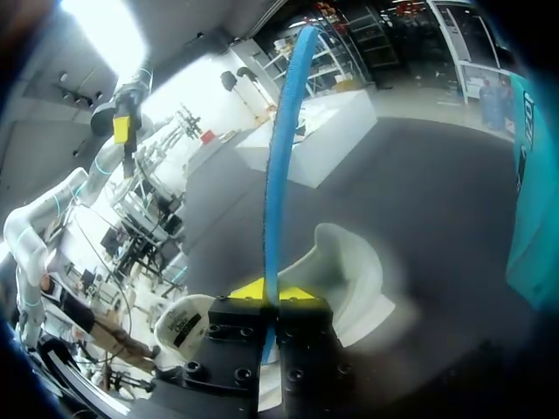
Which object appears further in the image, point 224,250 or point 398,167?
point 224,250

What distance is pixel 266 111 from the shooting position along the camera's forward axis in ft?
14.456

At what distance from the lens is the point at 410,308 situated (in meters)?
0.135

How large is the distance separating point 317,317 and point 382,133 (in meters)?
0.441

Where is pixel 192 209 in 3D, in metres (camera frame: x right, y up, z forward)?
(-0.379, 0.013, 0.804)

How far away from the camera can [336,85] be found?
241.4 cm

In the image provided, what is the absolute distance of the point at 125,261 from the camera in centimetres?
145.8

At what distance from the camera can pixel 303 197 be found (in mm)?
375

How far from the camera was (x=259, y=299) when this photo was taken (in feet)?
0.274

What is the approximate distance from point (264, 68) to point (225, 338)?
5.366 meters

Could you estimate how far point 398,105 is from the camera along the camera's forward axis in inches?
71.62

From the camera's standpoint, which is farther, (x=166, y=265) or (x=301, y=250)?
(x=166, y=265)

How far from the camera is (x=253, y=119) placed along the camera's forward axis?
434.7cm

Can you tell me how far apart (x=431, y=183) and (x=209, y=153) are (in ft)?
6.348

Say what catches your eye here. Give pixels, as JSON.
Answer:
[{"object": "shoe", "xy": [348, 271]}, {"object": "insole", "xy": [277, 156]}]

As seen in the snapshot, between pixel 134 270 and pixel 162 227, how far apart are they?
0.876 metres

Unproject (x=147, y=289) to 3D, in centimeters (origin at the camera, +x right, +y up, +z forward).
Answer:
(-208.9, -128.1, 231.9)

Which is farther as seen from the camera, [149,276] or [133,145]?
[149,276]
